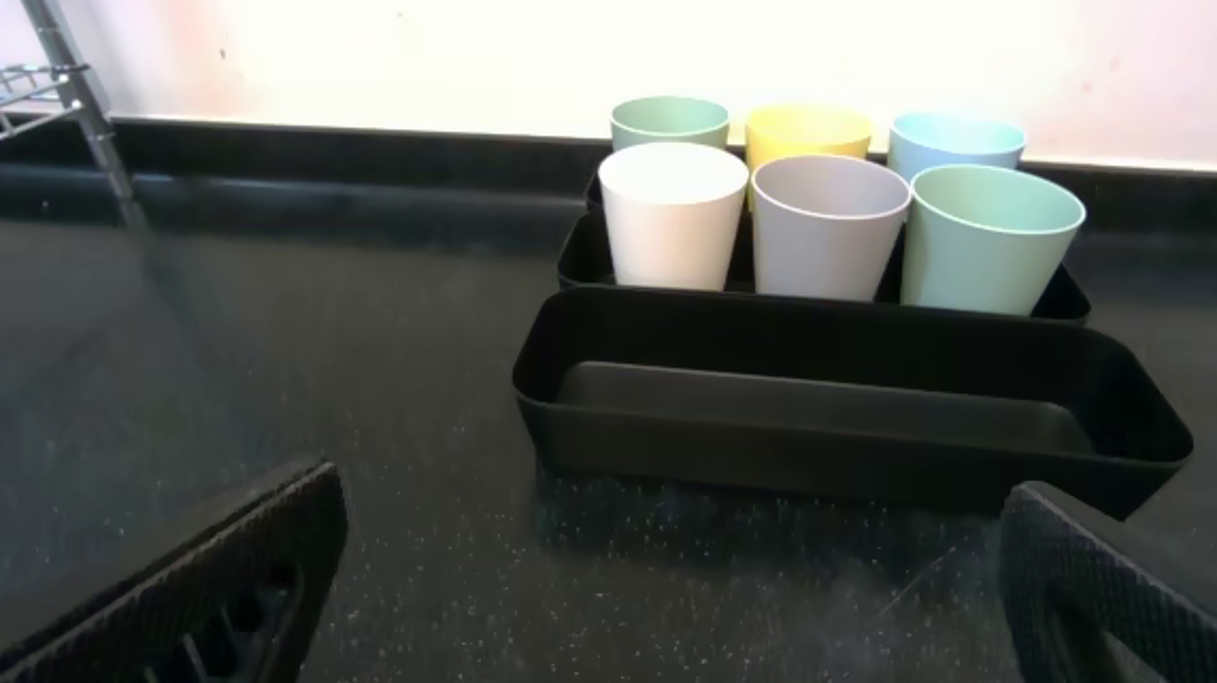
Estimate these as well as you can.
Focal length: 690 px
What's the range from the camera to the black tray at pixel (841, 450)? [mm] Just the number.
261
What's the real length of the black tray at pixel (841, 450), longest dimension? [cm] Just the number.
25.9
